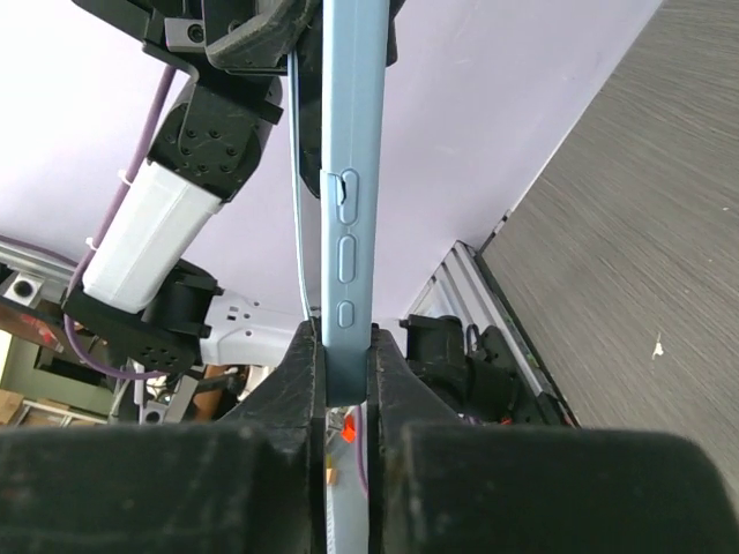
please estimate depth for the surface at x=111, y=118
Roughly 65.9 centimetres
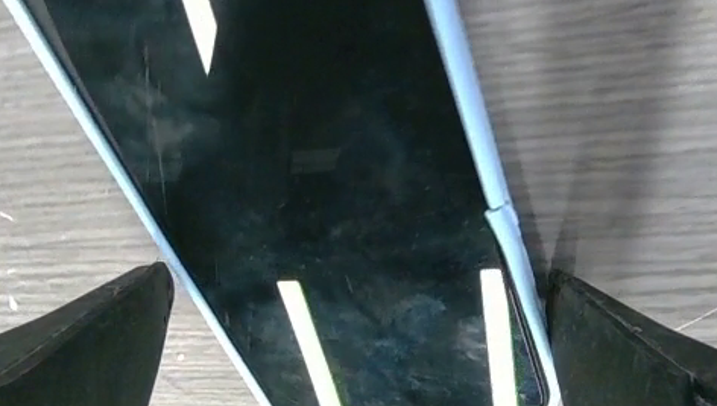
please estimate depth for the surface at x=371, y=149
Roughly 12.6 centimetres
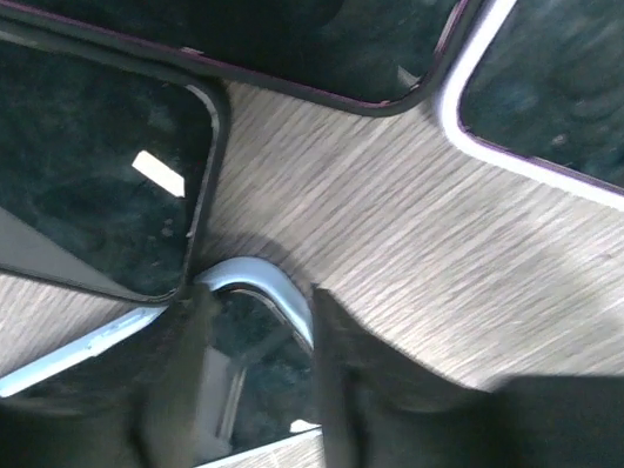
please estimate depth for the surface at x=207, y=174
Roughly 12.7 centimetres
